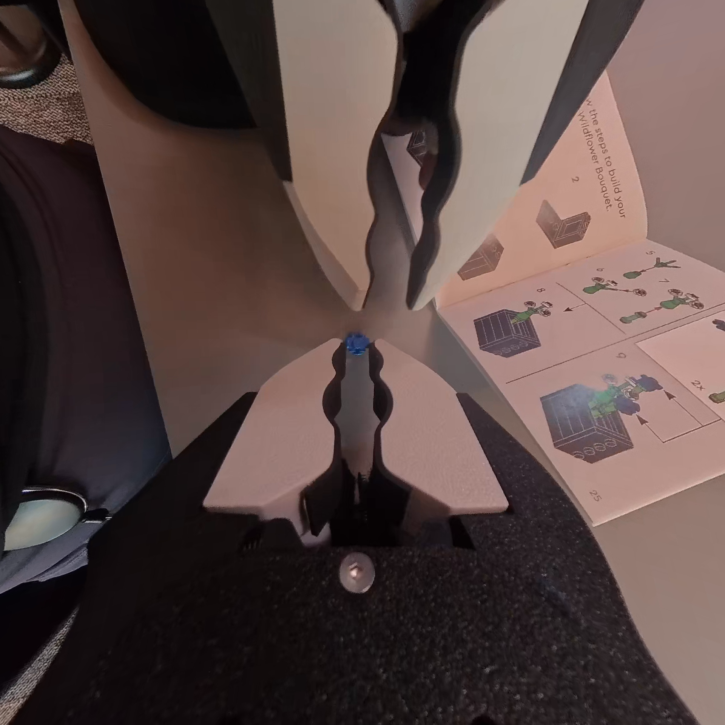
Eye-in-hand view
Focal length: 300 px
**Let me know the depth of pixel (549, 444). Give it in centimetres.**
roughly 10 cm

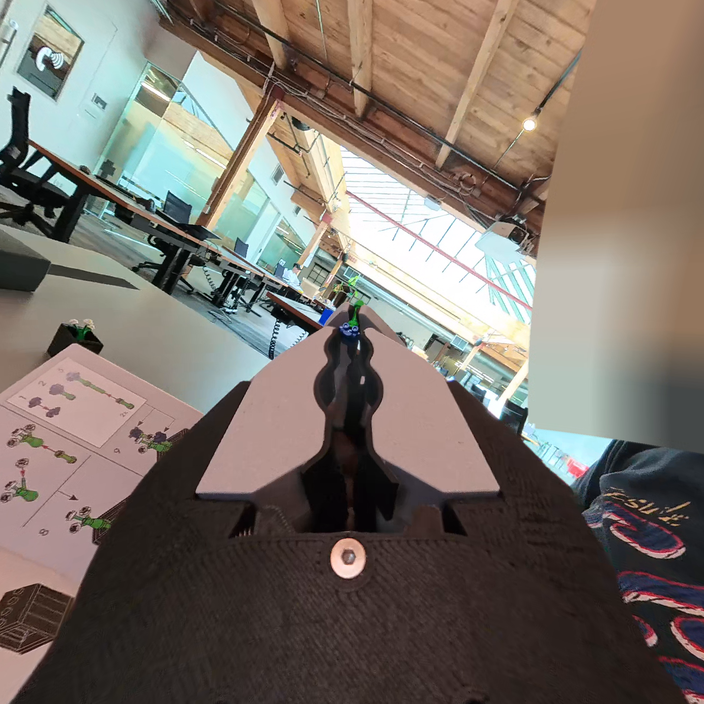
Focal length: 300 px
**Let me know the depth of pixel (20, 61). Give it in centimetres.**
roughly 327 cm

